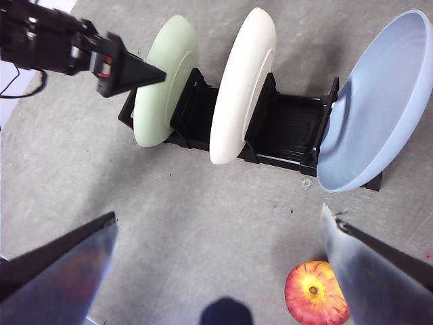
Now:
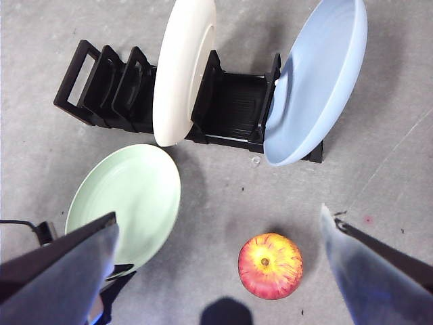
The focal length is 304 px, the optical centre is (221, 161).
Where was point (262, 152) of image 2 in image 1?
[314, 175]
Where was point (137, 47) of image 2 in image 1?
[196, 68]
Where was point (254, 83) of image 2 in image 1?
[308, 105]
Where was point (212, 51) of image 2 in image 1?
[269, 74]
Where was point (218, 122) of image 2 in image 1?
[270, 143]
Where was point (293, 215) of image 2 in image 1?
hidden
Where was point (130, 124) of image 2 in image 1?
[185, 140]
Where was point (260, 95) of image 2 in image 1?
[314, 118]
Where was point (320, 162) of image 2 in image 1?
[377, 190]
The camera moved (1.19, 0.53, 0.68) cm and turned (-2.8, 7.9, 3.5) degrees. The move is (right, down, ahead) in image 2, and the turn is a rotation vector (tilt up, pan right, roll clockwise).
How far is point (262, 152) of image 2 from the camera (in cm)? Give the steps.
Match in image 1: (314, 175)
Lens distortion: small
Corrected for the turn = (314, 175) rotated by (2.8, -7.9, -3.5) degrees = (270, 156)
Parallax in x = 270 - 262 = 8 px, too small to triangulate
Depth by eye ≈ 42.4 cm
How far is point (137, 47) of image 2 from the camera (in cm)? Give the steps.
Match in image 1: (196, 68)
Lens distortion: small
Corrected for the turn = (196, 68) rotated by (2.8, -7.9, -3.5) degrees = (146, 52)
Parallax in x = 146 - 137 = 9 px, too small to triangulate
Depth by eye ≈ 46.3 cm
